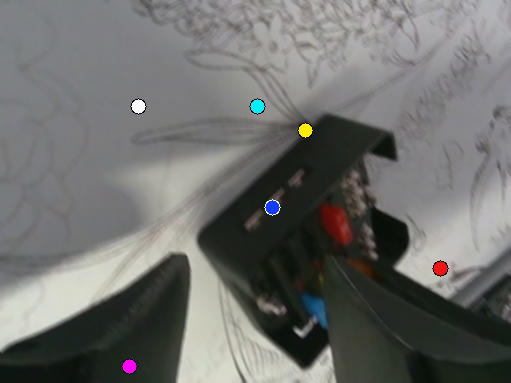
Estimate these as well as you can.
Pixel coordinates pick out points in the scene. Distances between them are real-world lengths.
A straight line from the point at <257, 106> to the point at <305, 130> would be 0.032m long.
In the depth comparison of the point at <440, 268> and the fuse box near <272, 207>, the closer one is the fuse box near <272, 207>.
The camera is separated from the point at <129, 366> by 0.080m.
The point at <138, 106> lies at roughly 0.144m from the camera.
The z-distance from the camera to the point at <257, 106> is 0.177m.
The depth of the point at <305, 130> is 0.201m.
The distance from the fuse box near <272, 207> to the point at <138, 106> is 0.065m.
